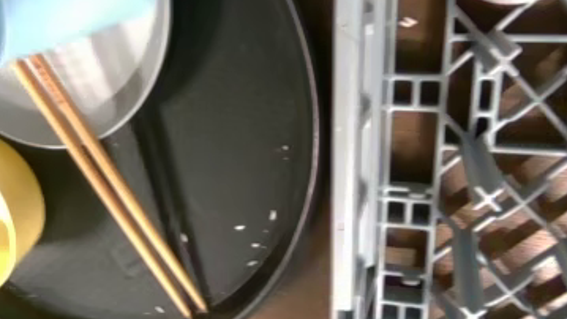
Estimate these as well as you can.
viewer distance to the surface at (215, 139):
319 millimeters.
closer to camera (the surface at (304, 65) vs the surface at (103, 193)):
The surface at (304, 65).
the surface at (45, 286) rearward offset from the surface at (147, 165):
60 millimeters.
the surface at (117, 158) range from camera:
343 millimeters.
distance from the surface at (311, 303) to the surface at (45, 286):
213 millimeters.
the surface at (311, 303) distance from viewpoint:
341 millimeters.
